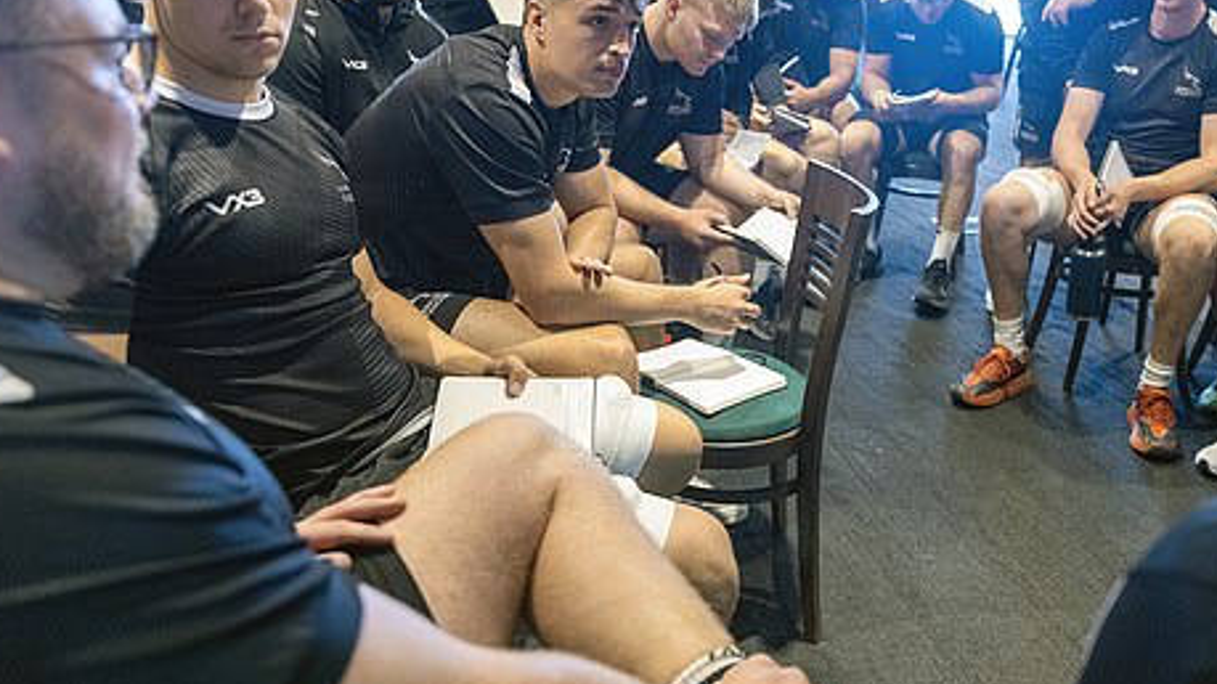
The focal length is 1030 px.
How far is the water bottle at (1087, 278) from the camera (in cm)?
294.5
